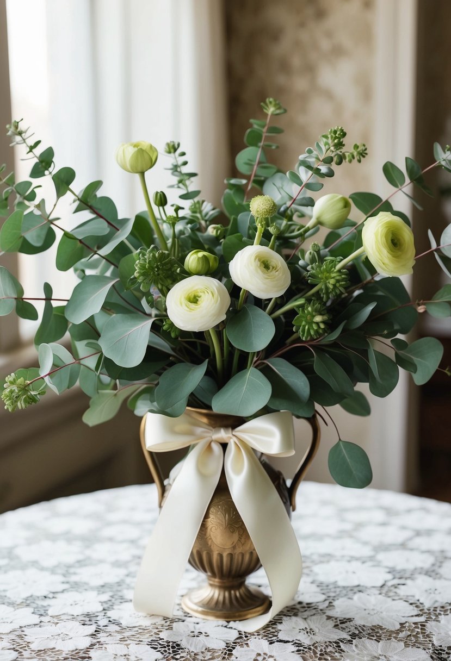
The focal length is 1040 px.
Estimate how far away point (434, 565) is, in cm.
115.6
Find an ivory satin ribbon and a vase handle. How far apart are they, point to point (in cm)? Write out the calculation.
Ivory satin ribbon: at (200, 494), depth ≈ 99.8 cm
Vase handle: at (306, 460), depth ≈ 104.4 cm
Gap across the image ≈ 10.8 cm
Depth gap = 104.4 - 99.8 = 4.6 cm
Straight-line distance = sqrt(gap across the image^2 + depth gap^2) = sqrt(10.8^2 + 4.6^2) = 11.7 cm
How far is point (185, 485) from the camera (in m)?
1.00
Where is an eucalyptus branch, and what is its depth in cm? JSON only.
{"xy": [381, 203], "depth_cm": 103.6}
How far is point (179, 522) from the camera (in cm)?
100.3
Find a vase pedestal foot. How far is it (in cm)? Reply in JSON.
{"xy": [226, 600], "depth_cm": 104.4}
